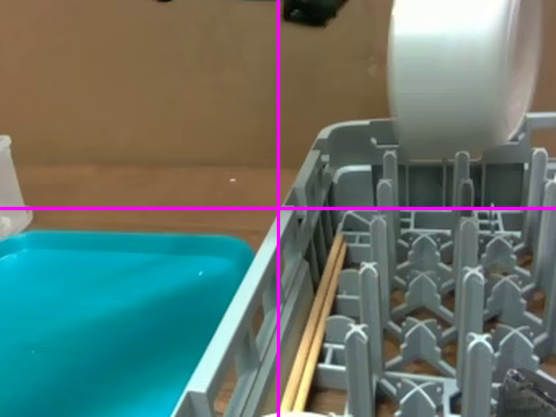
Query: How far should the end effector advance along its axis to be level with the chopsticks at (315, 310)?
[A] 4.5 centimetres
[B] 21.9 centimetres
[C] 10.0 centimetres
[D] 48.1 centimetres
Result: B
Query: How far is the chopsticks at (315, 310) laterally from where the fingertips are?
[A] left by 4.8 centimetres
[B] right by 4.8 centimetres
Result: B
